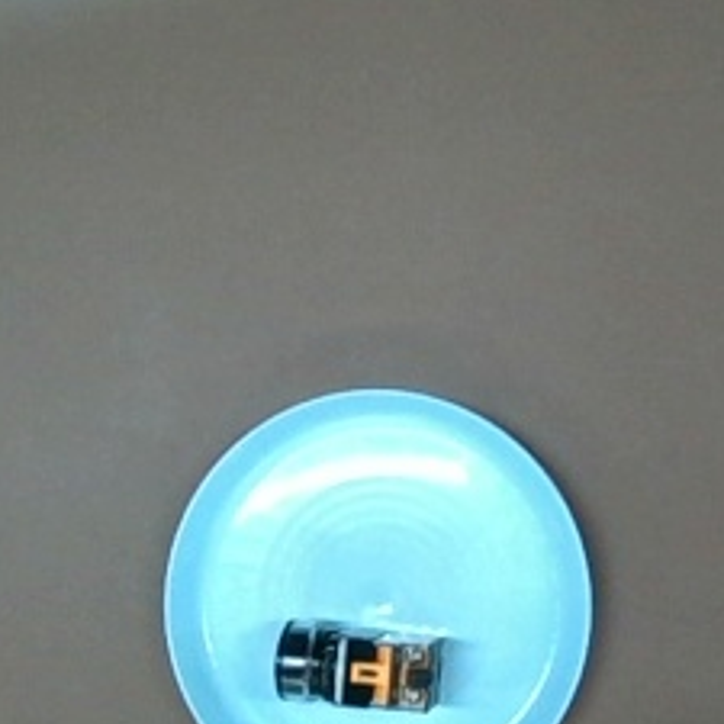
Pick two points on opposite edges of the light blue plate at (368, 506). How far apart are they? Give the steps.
Actual span: about 18.7 cm
Opposite edges: (165, 606), (590, 606)
Apparent span = 590 - 165 = 425 px
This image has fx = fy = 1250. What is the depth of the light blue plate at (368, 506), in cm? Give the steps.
Distance = focal length * actual span / apparent span = 1250 * 18.7 / 425 = 55.0 cm
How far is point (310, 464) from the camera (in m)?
0.555
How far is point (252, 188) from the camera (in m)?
0.568
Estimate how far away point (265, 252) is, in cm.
56.7
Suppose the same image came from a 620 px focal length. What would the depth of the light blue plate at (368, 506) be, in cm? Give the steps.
Distance = focal length * actual span / apparent span = 620 * 18.7 / 425 = 27.3 cm
